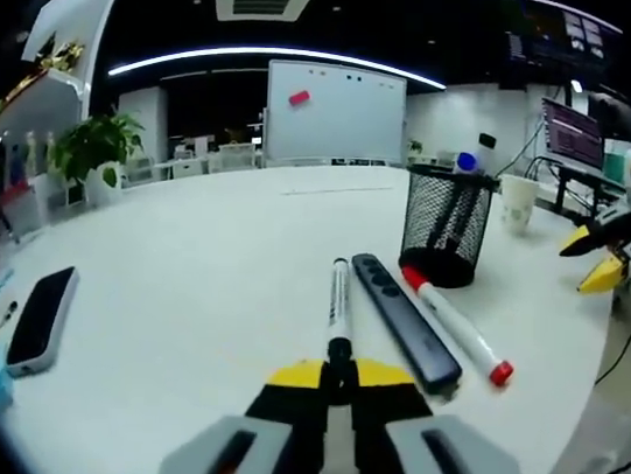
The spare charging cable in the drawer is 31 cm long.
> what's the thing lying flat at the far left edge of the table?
It's a smartphone with a dark screen.
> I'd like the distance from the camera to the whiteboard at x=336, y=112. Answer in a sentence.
The whiteboard at x=336, y=112 appears at a camera distance of 1.3 meters.
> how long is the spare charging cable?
31 cm
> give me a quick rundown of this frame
A gripper with yellow-and-black fingers is at a marker on a white table, with another marker, a dark remote-like device, a mesh pen holder, a cup and a phone around it, and an office behind.
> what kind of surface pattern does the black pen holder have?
open wire mesh
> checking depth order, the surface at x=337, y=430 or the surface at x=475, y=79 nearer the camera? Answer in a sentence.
Of the surface at x=337, y=430 and the surface at x=475, y=79, the lower depth value goes to the surface at x=337, y=430.
